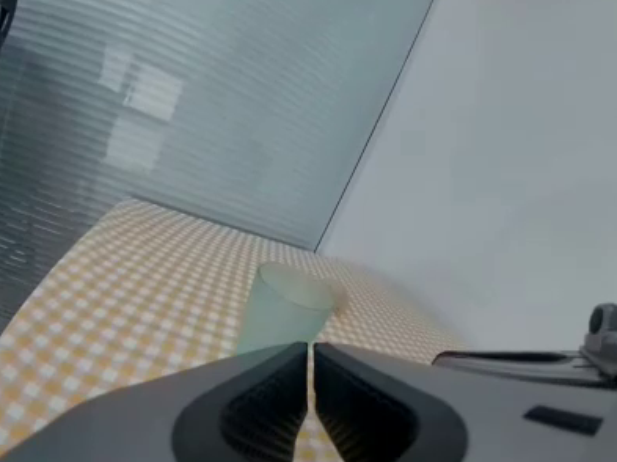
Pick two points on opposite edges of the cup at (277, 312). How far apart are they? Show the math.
True size ≈ 6.6 cm
Edge pixels: (247, 305), (323, 324)
Size in pixels = √((323 − 247)² + (324 − 305)²) = 78 px
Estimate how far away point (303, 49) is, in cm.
52.0
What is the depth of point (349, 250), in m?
0.793
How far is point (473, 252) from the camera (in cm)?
52.9
